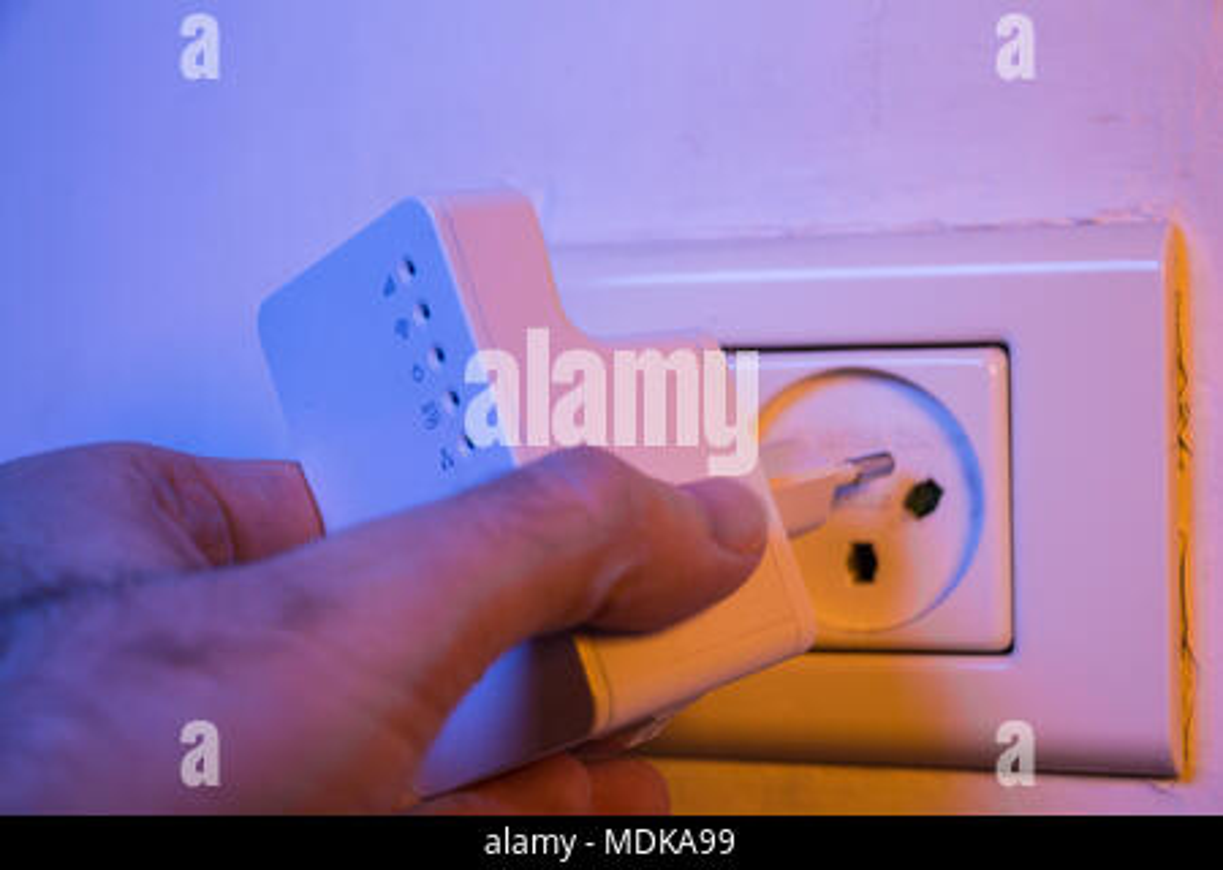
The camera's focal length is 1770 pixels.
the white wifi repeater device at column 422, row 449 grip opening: 5.5 cm
